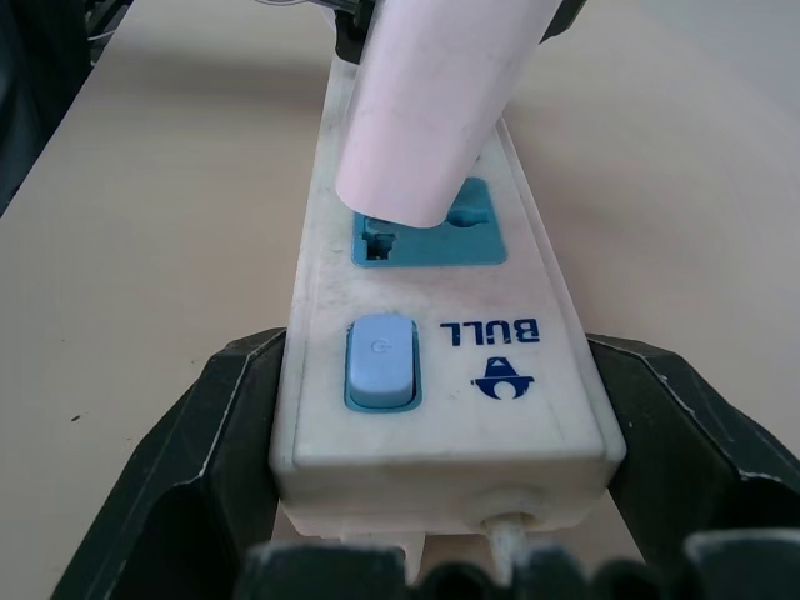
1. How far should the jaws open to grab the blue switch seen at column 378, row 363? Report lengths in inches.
0.5 inches
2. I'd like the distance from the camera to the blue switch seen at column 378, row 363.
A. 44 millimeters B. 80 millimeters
B
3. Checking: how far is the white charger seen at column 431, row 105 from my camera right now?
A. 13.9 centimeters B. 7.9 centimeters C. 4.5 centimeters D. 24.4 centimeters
B
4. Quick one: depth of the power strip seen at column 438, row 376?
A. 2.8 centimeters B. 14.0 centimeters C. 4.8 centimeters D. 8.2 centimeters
D
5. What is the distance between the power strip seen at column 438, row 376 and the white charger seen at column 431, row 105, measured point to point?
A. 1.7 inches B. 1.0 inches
A
